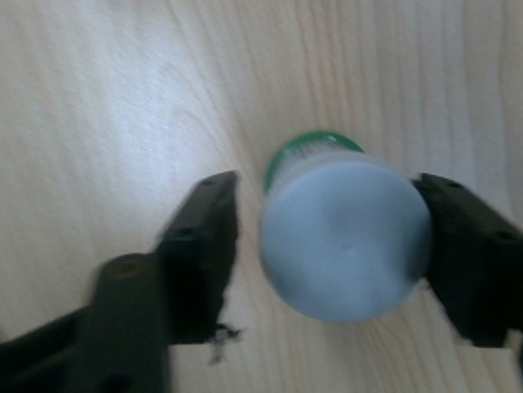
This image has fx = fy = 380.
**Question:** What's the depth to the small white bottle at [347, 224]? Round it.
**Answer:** About 8 cm.

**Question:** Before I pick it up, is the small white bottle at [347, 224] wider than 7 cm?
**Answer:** Nope

